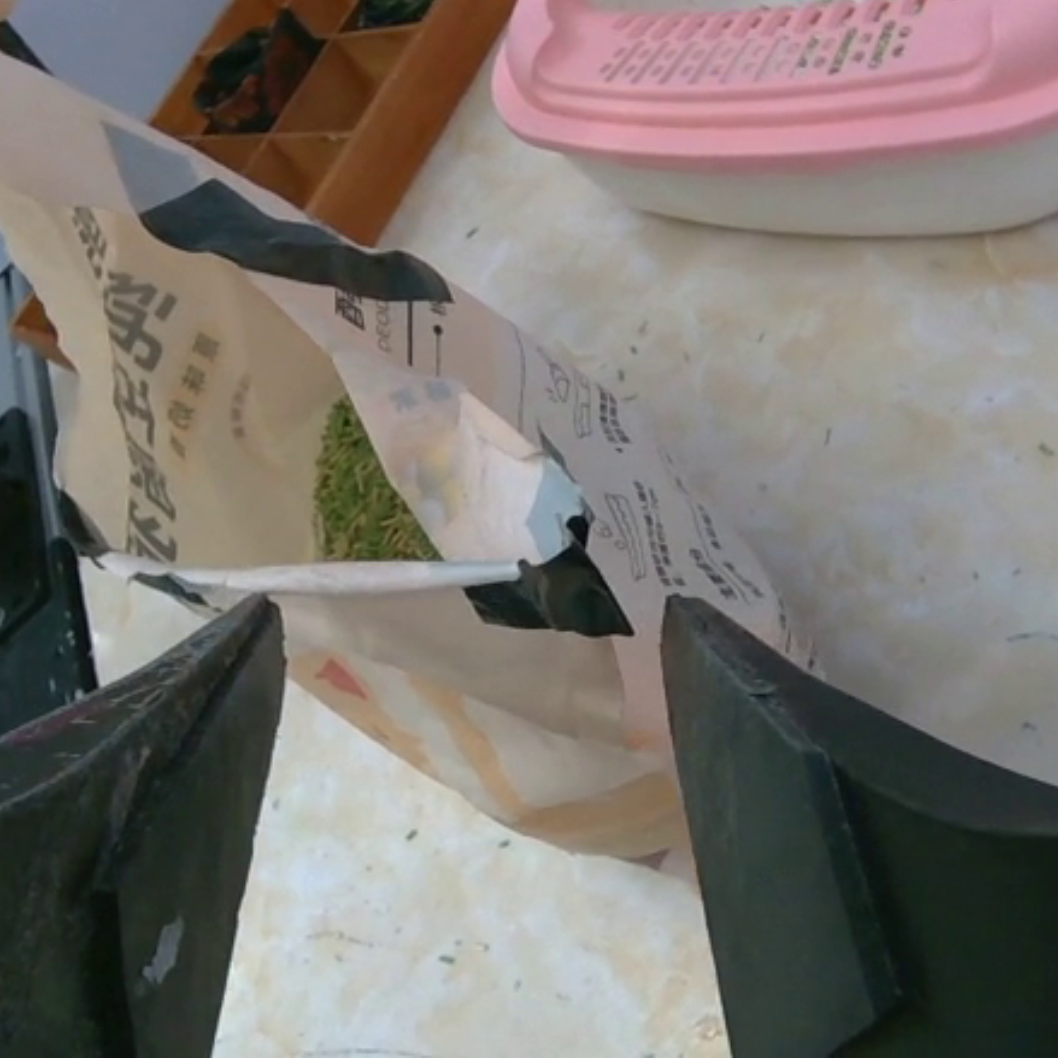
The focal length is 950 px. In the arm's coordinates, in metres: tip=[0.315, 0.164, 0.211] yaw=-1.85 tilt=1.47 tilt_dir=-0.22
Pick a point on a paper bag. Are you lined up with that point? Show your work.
Paper bag: pixel (516, 709)
Going straight down, the gripper lands at: (782, 856)
Error right in the picture ≈ -0.019 m
Error up in the picture ≈ 0.004 m
Picture right, in the arm's axes = (cos(yaw), sin(yaw)) = (cos(-1.85), sin(-1.85)) = (-0.276, -0.961)
Picture up, in the arm's axes = (-sin(yaw), cos(yaw)) = (0.961, -0.276)
Move = error right * picture right + error up * picture up = -0.019 * (-0.276, -0.961) + 0.004 * (0.961, -0.276) = (0.009, 0.017) m
Target = tip + move = (0.315, 0.164) + (0.009, 0.017) = (0.324, 0.181) m
Length of the move = sqrt(0.009^2 + 0.017^2) = 0.019 m
Lined up (within 0.02 m)? 0.019 < 0.02, so yes
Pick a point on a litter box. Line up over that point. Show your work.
Litter box: pixel (866, 68)
Going straight down, the gripper lands at: (782, 856)
Error right in the picture ≈ 0.088 m
Error up in the picture ≈ 0.217 m
Picture right, in the arm's axes = (cos(yaw), sin(yaw)) = (cos(-1.85), sin(-1.85)) = (-0.276, -0.961)
Picture up, in the arm's axes = (-sin(yaw), cos(yaw)) = (0.961, -0.276)
Move = error right * picture right + error up * picture up = 0.088 * (-0.276, -0.961) + 0.217 * (0.961, -0.276) = (0.184, -0.144) m
Target = tip + move = (0.315, 0.164) + (0.184, -0.144) = (0.499, 0.020) m
Length of the move = sqrt(0.184^2 + (-0.144)^2) = 0.234 m
Lined up already (within 0.02 m)? 0.234 >= 0.02, so no
